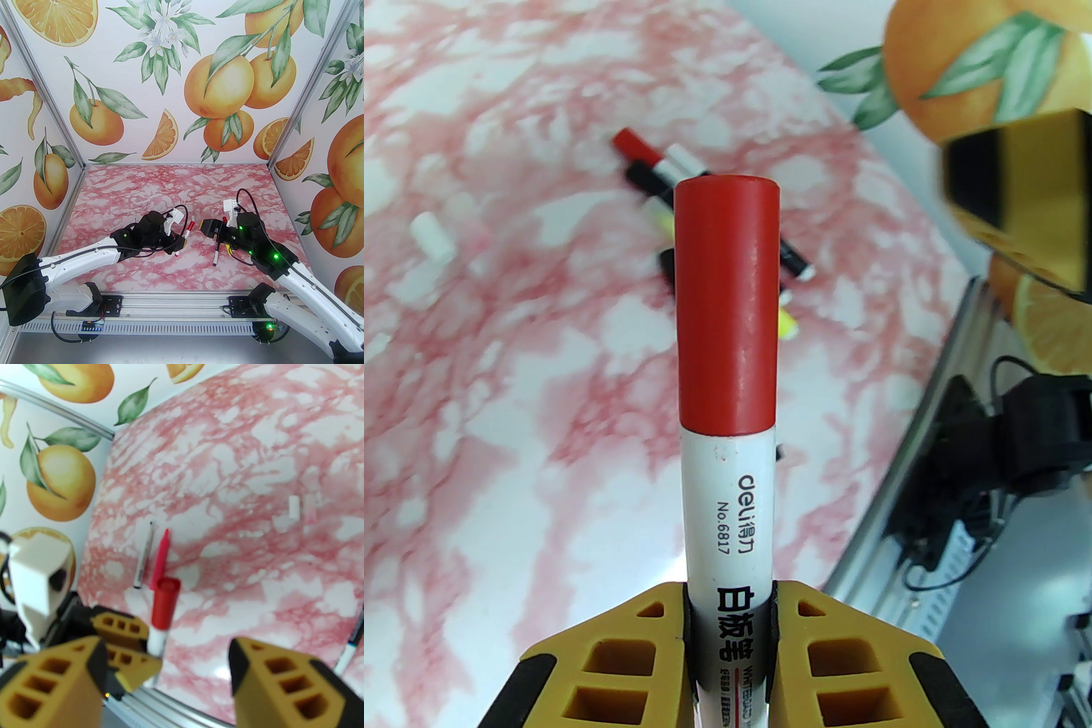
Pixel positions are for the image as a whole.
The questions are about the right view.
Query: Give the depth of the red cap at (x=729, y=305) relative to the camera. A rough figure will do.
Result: about 7 centimetres
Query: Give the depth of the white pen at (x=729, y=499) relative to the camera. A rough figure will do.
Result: about 7 centimetres
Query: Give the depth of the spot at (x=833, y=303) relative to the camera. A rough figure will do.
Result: about 38 centimetres
